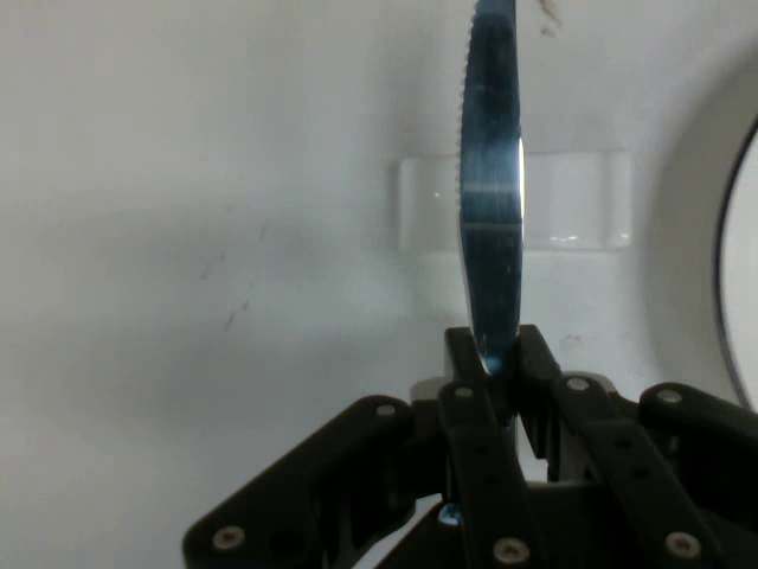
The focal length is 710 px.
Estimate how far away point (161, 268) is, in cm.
26.0
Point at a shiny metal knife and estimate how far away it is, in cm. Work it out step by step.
Position in the image: (490, 121)
Opposite edges: (460, 187), (522, 187)
Size in pixels = 522 - 460 = 62 px
True size ~ 1.5 cm
Depth = focal length * true size / size in pixels = 710 * 1.5 / 62 = 17.2 cm
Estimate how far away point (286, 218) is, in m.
0.254
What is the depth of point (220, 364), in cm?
25.8
